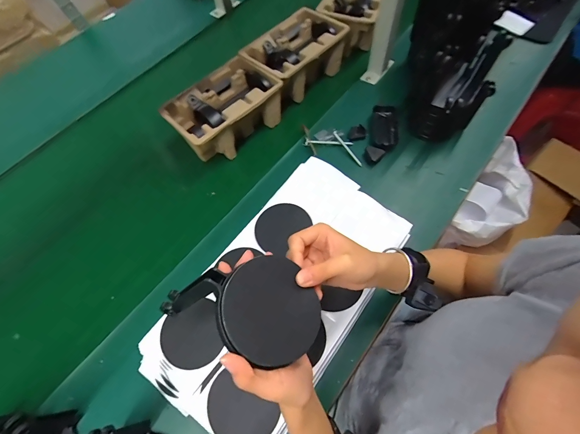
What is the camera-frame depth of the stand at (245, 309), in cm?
28.5
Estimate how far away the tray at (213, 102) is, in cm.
62.2
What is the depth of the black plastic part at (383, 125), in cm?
62.3
